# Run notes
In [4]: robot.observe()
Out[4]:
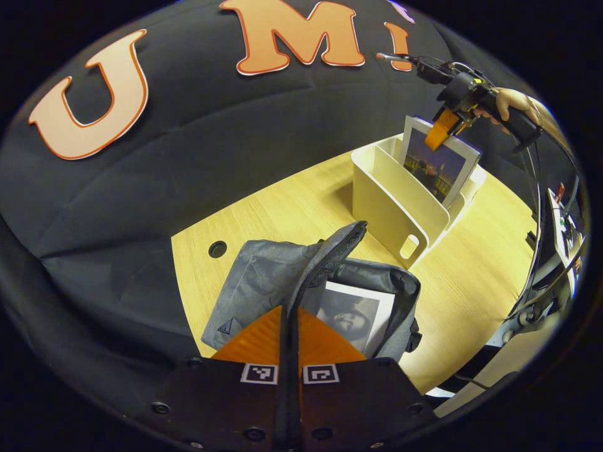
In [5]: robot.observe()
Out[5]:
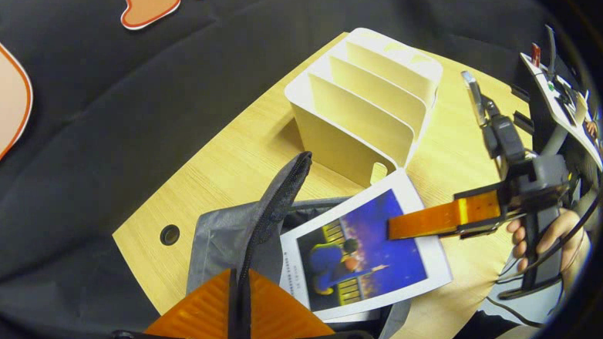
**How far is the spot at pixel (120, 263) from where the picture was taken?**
52 centimetres

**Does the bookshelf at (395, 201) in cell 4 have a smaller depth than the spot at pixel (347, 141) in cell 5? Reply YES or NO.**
YES

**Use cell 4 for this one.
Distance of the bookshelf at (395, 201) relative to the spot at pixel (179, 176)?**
50 centimetres

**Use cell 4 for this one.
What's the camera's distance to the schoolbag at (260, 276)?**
43 centimetres

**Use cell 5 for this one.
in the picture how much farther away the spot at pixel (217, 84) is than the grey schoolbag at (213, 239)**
8 centimetres

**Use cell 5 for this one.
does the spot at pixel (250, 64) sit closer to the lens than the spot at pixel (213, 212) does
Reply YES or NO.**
NO

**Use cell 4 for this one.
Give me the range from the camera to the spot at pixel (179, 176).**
42 centimetres

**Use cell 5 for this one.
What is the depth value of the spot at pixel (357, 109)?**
48 centimetres

